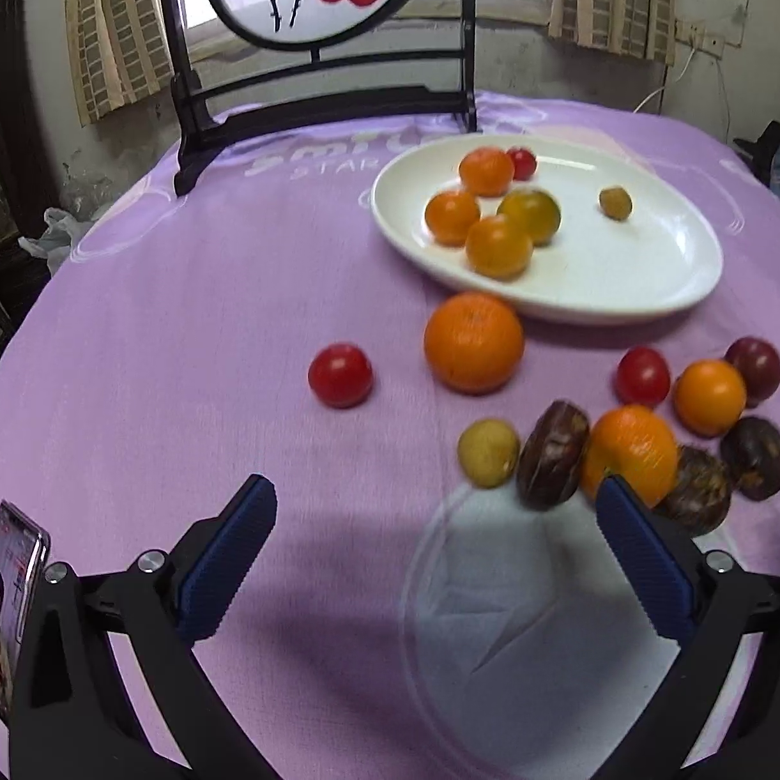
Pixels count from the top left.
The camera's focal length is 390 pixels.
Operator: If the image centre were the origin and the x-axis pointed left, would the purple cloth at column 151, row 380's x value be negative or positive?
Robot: positive
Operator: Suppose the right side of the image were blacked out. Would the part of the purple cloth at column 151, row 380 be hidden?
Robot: no
